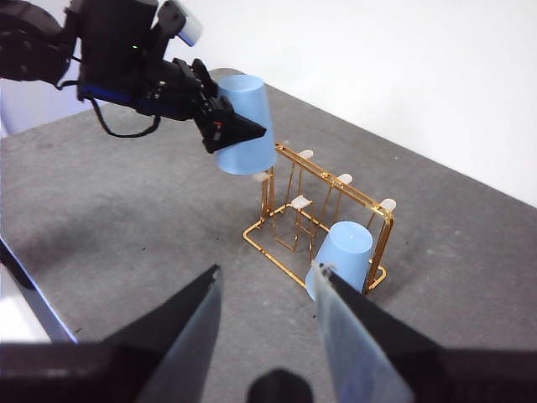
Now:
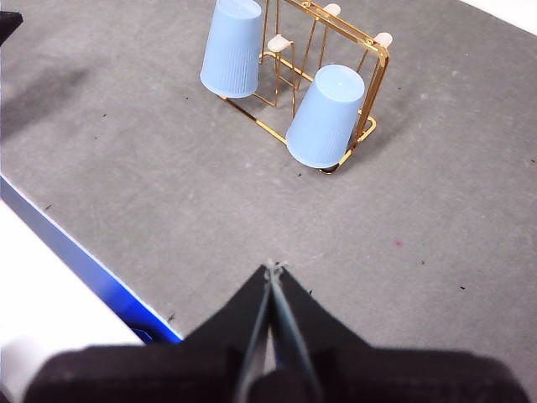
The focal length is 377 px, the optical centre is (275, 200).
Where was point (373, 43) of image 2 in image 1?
[379, 207]
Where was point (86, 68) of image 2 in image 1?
[135, 208]
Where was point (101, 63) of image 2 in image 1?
[149, 205]
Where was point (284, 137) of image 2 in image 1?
[300, 279]
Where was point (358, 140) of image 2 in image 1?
[370, 287]
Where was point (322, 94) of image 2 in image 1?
[335, 246]
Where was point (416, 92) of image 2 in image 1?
[423, 248]
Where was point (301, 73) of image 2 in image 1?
[318, 224]
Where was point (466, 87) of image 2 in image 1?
[469, 246]
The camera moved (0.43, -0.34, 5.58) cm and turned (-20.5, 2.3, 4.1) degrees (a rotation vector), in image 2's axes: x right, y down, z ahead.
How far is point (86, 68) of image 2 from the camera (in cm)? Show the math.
Match in image 1: (135, 208)
Lens distortion: small
Corrected for the turn = (135, 208) rotated by (20.5, -2.3, -4.1) degrees = (105, 79)
Parallax in x = 105 − 86 = 19 px
Pixels from centre = 105 − 275 = -170 px
Depth = (focal length × move right − pixels from centre × move ahead) ÷ parallax = (377 × 0.43 − (-170) × 5.58) ÷ 19 = (162.11 − (-948.6)) ÷ 19 = 1110.71 ÷ 19 = 58.5 cm
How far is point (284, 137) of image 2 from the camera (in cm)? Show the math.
Match in image 1: (300, 279)
Lens distortion: small
Corrected for the turn = (300, 279) rotated by (20.5, -2.3, -4.1) degrees = (285, 141)
Parallax in y = 141 − 137 = 4 px, too small to triangulate
Depth by eye ≈ 55.1 cm
